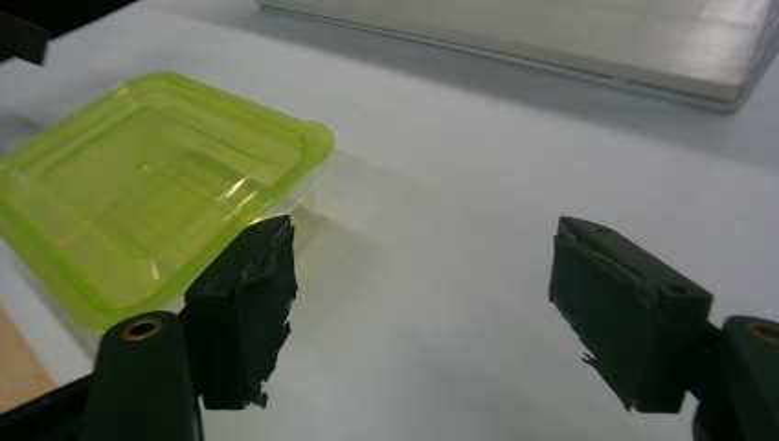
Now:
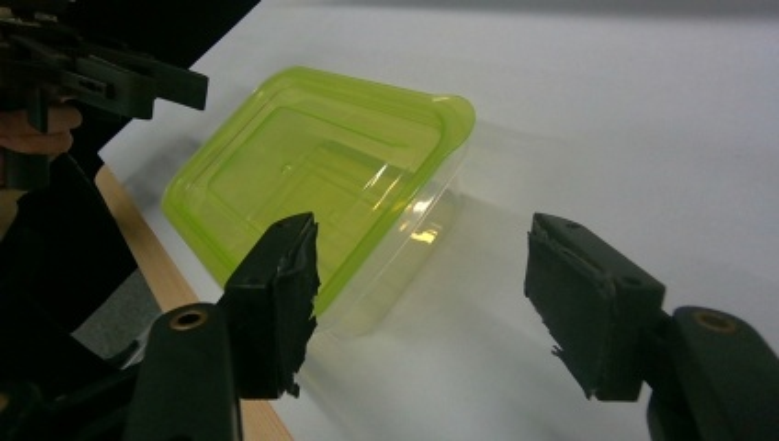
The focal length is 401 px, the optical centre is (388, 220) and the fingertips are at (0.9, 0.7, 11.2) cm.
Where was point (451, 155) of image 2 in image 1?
[307, 174]
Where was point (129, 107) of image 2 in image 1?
out of view
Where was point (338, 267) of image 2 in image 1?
[179, 270]
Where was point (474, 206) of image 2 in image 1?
[331, 227]
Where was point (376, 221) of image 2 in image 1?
[225, 229]
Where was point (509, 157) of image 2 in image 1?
[365, 187]
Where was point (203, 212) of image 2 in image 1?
[29, 203]
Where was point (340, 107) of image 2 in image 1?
[210, 117]
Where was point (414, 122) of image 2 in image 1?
[278, 140]
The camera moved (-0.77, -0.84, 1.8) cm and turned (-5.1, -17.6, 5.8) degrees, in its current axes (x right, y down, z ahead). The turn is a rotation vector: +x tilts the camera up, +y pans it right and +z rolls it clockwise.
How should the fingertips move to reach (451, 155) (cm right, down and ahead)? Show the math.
In image 1: (307, 174)
Lens distortion: small
With the camera's turn undone = (307, 174) rotated by (5.1, 17.6, -5.8) degrees = (425, 140)
Shift in x = 425 - 451 = -26 px
Pixels from centre = 425 - 388 = 37 px
Depth = (focal length * move right - pixels from centre * move ahead) / shift = (401 * (-0.77) - 37 * 1.8) / (-26) = (-308.77 - 66.6) / (-26) = -375.37 / (-26) = 14.4 cm
Right of the camera = (x - centre x) * depth / focal length = (451 - 388) * 14.4 / 401 = 2.3 cm
Down from the camera = (y - centre y) * depth / focal length = (155 - 220) * 14.4 / 401 = -2.3 cm
From the fingertips = (right, down, depth) - fingertips = (2.3, -2.3, 14.4) - (0.9, 0.7, 11.2) = (1.4, -3.0, 3.2) cm
Would closing now pinch that exact spot? no
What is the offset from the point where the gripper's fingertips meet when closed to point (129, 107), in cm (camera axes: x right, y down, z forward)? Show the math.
In image 1: out of view, so can't triangulate
Depth by eye: about 22.9 cm
Right of the camera: about -15.0 cm
Down from the camera: about -6.5 cm
From the fingertips = (right, down, depth) - fingertips = (-15.0, -6.5, 22.9) - (0.9, 0.7, 11.2) = (-15.9, -7.2, 11.7) cm
Would closing now pinch that exact spot? no
